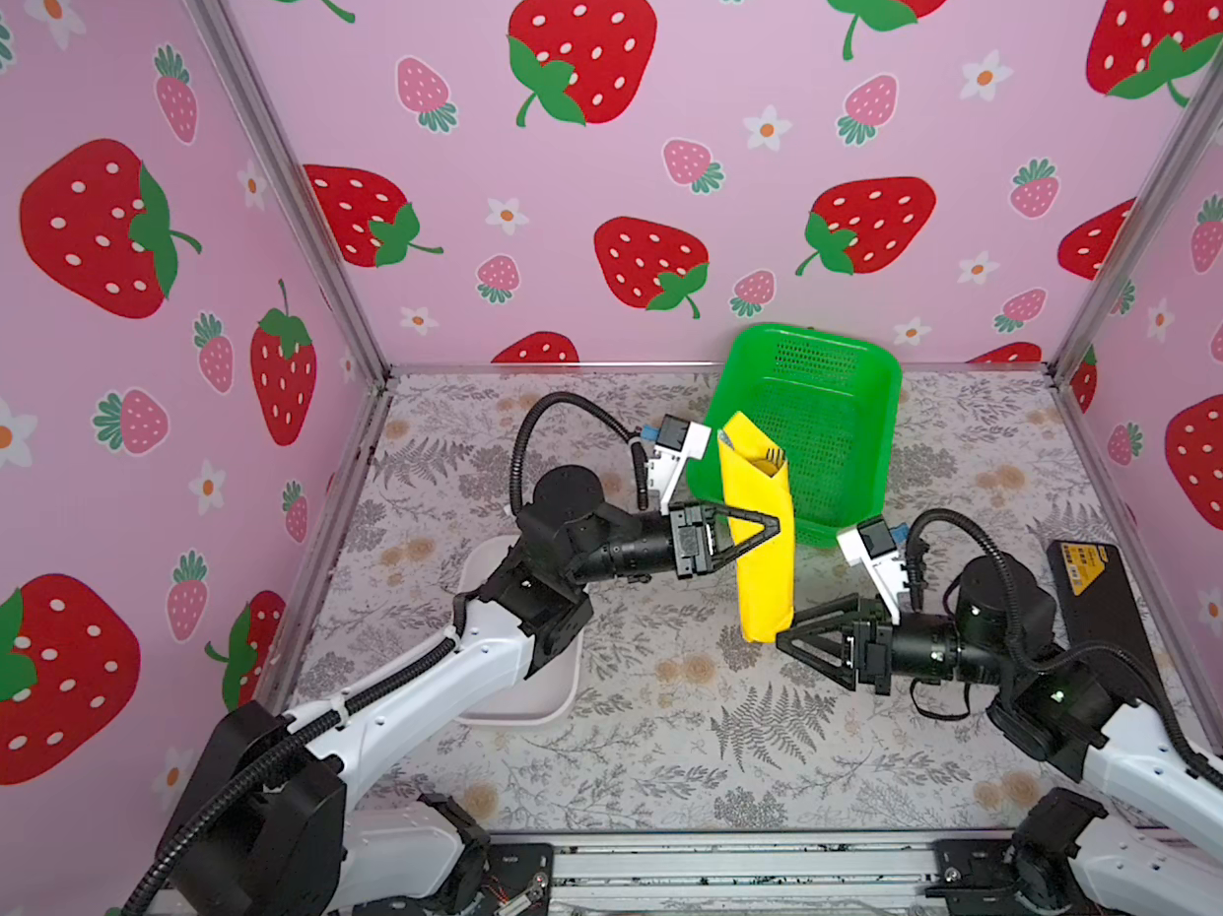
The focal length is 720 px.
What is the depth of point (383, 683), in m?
0.489
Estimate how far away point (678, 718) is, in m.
0.869
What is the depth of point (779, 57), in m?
0.896
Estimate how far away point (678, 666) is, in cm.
90.6
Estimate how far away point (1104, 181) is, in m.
1.028
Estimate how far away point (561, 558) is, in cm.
59.2
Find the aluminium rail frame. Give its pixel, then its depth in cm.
(692, 905), 74.0 cm
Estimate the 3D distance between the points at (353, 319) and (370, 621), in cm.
50.2
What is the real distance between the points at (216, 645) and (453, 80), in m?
0.749
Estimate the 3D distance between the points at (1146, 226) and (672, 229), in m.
0.683
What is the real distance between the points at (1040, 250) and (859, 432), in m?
0.391
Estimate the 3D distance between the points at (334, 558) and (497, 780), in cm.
40.8
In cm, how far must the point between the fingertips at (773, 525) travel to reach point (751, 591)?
6.4
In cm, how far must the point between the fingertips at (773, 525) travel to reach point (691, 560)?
9.9
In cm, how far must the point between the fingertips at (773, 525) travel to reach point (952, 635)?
18.1
